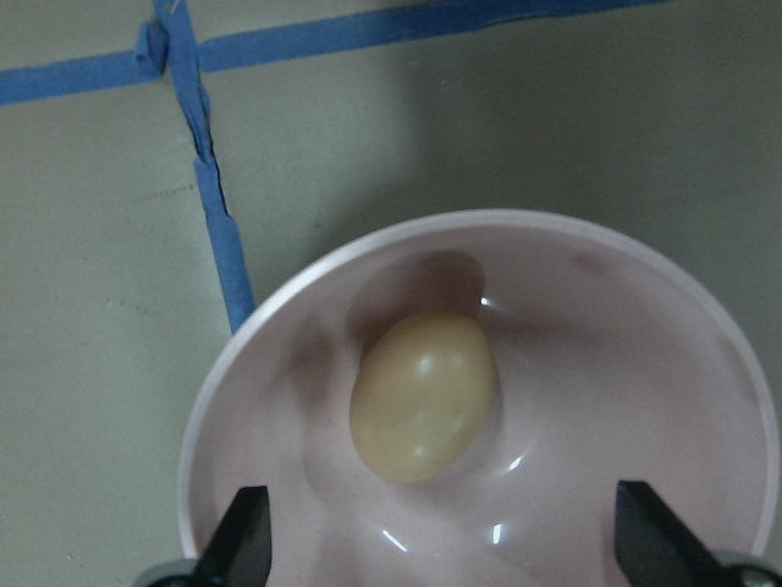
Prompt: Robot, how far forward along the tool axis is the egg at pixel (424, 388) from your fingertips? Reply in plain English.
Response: To be level with the egg at pixel (424, 388), the gripper must still advance 0.008 m.

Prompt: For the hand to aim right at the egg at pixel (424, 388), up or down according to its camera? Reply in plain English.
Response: In the wrist camera image, pointing straight at the egg at pixel (424, 388) requires the gripper to move up.

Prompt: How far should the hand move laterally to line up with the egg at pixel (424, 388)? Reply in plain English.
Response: Compared with the fingertips, the egg at pixel (424, 388) sits off to the side by 0.004 m left.

